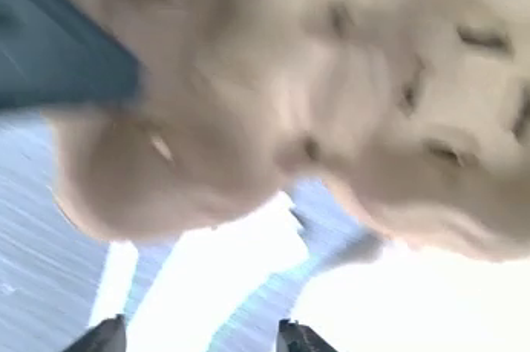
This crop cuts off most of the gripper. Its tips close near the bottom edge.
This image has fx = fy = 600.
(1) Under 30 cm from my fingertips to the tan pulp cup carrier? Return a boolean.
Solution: true
